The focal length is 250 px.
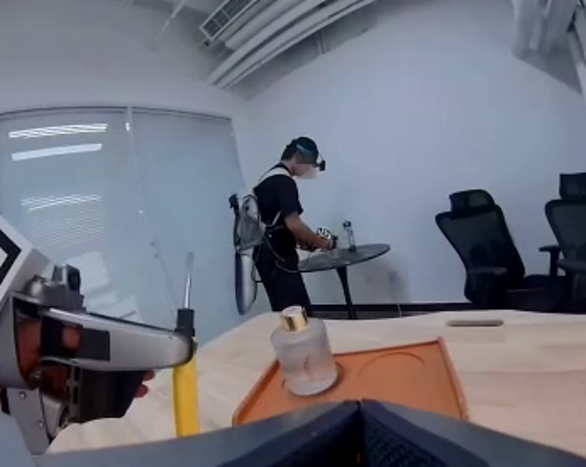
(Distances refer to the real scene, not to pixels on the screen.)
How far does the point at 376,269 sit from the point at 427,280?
46.7cm

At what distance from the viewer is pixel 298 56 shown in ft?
7.890

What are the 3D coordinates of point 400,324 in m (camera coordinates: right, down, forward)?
(0.235, 0.201, 0.508)

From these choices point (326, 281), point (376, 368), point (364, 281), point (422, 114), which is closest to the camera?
point (376, 368)

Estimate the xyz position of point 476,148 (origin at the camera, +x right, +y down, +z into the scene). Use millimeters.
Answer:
(1269, -671, 1518)

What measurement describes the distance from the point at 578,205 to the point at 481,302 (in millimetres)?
692

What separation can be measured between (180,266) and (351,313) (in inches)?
59.08

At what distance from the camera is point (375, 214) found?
82.96 inches

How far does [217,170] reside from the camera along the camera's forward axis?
2.592 meters

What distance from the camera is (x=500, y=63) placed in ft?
4.304

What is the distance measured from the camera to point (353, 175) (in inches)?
86.12

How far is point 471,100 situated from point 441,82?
0.907ft

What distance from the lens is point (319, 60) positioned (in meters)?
2.265

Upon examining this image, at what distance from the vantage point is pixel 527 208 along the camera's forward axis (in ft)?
4.327

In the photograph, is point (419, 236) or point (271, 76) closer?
point (419, 236)

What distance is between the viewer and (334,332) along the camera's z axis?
22.81 inches

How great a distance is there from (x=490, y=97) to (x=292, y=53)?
1.928m

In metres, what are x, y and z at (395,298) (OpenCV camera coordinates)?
(0.905, 0.577, 2.100)

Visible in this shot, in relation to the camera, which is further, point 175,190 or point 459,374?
point 175,190

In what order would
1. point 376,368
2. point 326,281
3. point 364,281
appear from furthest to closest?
point 326,281 > point 364,281 > point 376,368

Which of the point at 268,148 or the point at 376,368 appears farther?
the point at 268,148

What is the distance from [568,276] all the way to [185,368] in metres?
1.070

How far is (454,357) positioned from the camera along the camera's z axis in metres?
0.323
